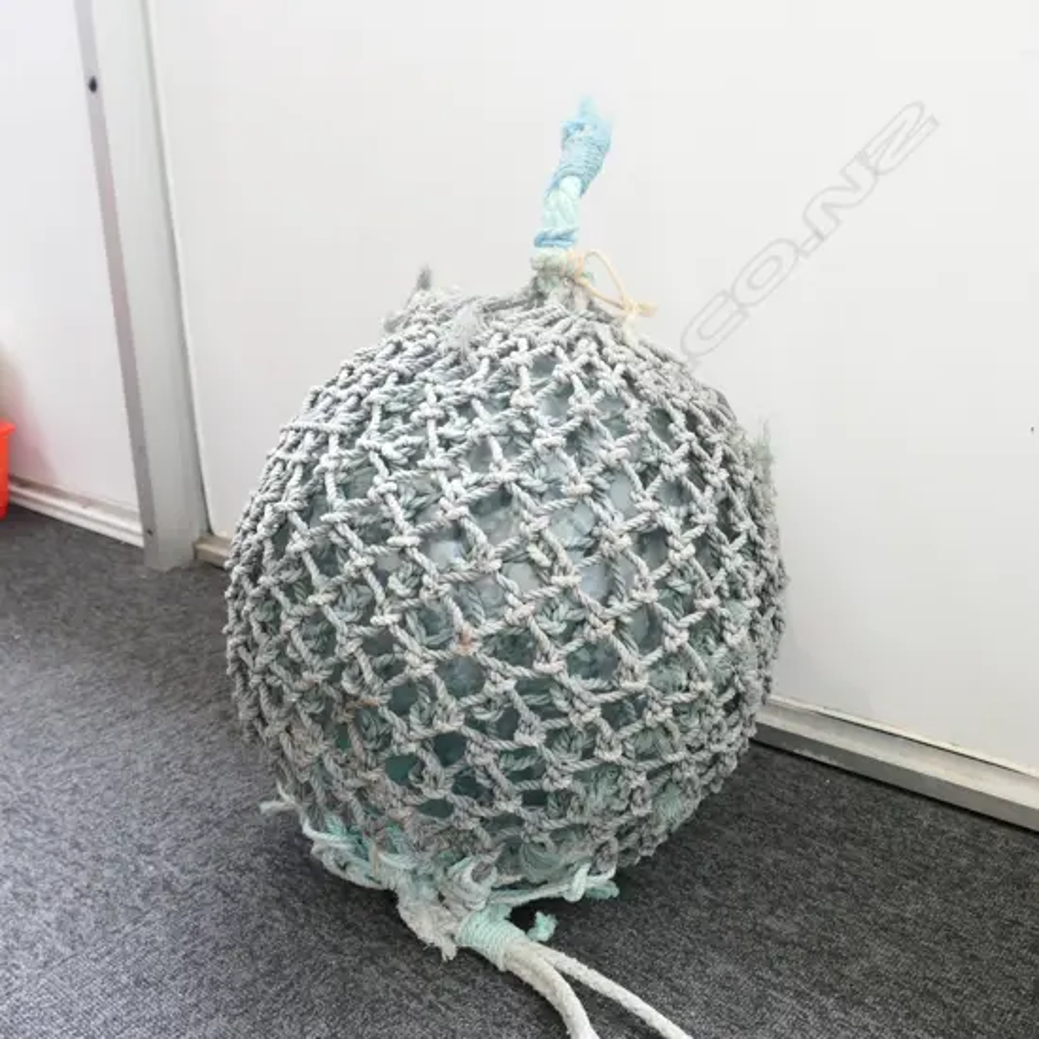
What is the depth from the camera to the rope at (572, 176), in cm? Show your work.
Edge pixels: (590, 99), (551, 252)
Real span across the view ≈ 11.7 cm
Span in the image = √((590 - 551)² + (252 - 99)²) = 158 px
Focal length ≈ 1280 px
Depth = focal length × real span / span in the image = 1280 × 11.7 / 158 = 94.8 cm
